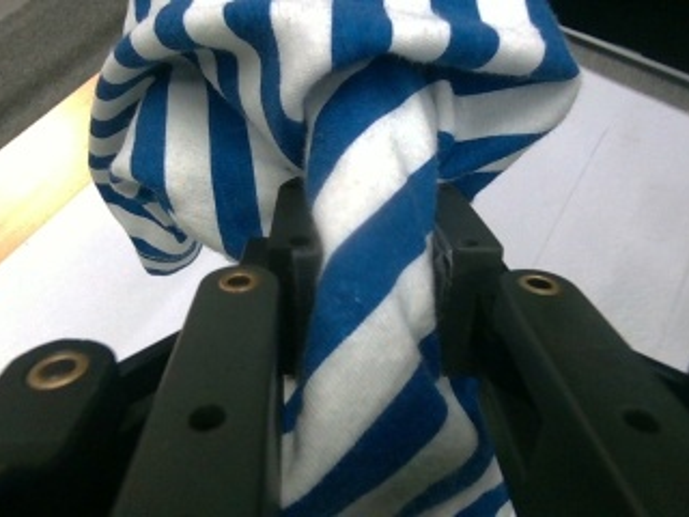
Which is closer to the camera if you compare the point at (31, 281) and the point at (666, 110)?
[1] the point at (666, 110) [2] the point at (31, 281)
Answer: [2] the point at (31, 281)
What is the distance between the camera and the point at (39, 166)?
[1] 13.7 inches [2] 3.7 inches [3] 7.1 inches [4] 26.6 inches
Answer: [1] 13.7 inches
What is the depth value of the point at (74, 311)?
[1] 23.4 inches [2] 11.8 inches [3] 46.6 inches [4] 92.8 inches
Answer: [2] 11.8 inches
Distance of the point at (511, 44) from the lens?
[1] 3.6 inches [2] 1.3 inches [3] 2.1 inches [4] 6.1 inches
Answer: [1] 3.6 inches
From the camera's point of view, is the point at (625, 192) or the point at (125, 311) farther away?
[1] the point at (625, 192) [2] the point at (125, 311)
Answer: [1] the point at (625, 192)
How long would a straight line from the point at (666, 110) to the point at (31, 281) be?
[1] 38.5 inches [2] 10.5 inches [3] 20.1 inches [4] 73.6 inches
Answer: [3] 20.1 inches
